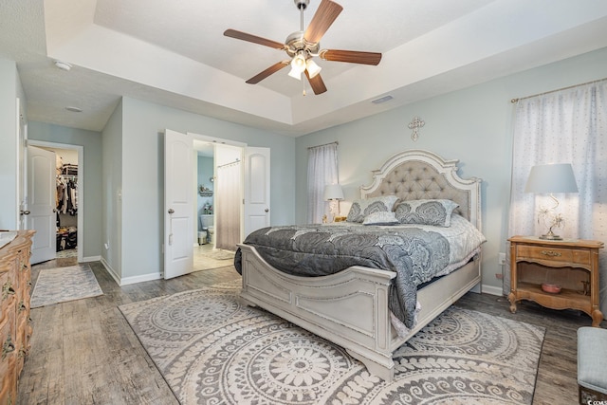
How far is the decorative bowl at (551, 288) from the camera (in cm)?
246.7
